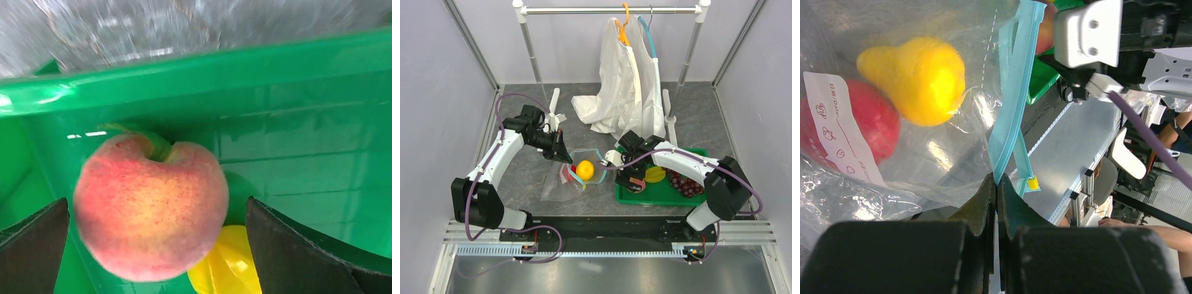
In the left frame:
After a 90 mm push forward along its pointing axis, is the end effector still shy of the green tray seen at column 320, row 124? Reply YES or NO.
NO
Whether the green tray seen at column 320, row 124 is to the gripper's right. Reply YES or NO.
YES
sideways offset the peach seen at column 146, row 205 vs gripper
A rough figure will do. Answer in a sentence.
Relative to the jaws, the side-to-side position of the peach seen at column 146, row 205 is 4 mm left.
